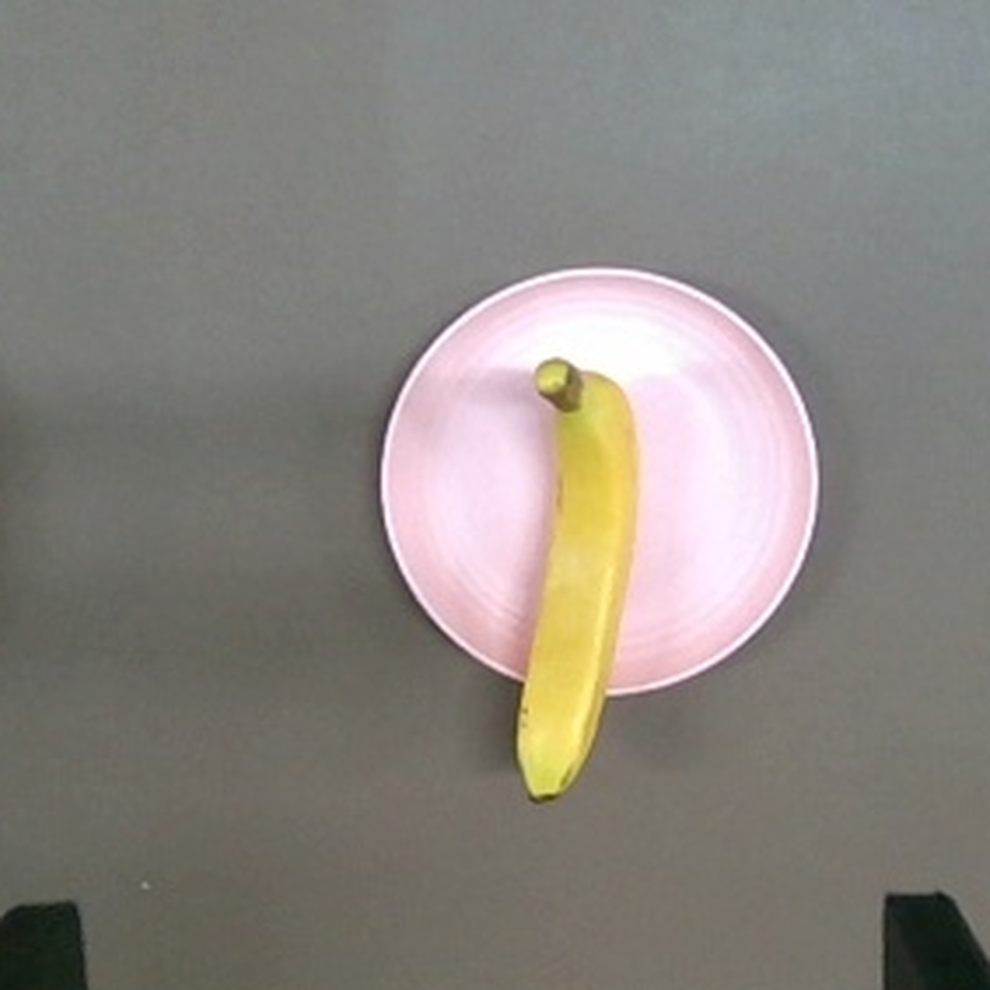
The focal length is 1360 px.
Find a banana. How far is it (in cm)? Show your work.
Position in the image: (592, 519)
Endpoints: (569, 786), (590, 371)
Size in the image = √((590 - 569)² + (786 - 371)²) = 416 px
Real size ≈ 18.2 cm
Distance from the camera = focal length × real size / size in the image = 1360 × 18.2 / 416 = 59.5 cm
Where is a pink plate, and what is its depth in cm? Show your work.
Position in the image: (725, 442)
Endpoints: (385, 442), (813, 514)
Size in the image = √((813 - 385)² + (514 - 442)²) = 434 px
Real size ≈ 19.6 cm
Distance from the camera = focal length × real size / size in the image = 1360 × 19.6 / 434 = 61.4 cm
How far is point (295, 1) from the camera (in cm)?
60.1
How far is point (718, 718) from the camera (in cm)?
65.1
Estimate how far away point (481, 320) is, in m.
0.606
